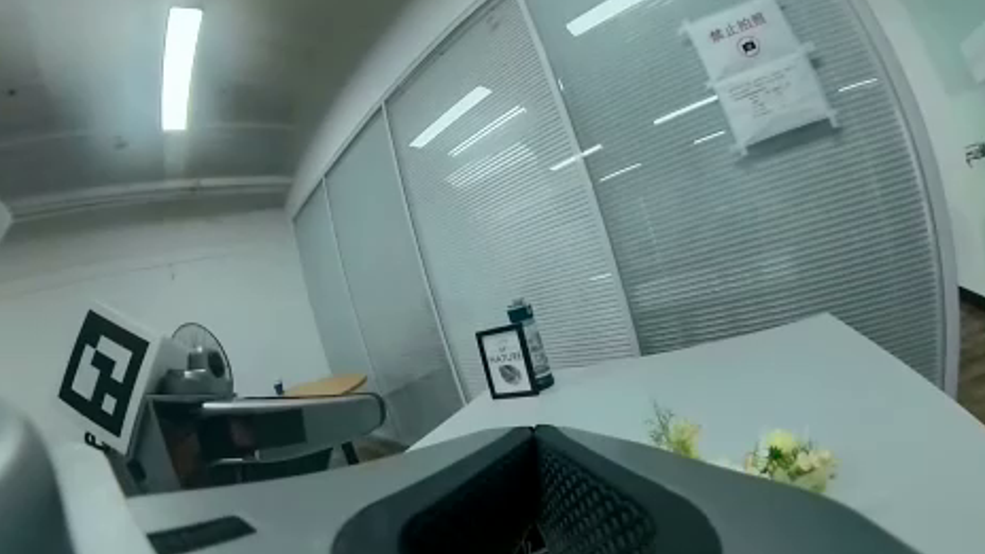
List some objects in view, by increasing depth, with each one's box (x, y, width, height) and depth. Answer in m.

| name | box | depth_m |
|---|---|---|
| white paper sign | [715, 49, 119, 102] | 0.785 |
| black framed sign | [476, 325, 63, 74] | 0.873 |

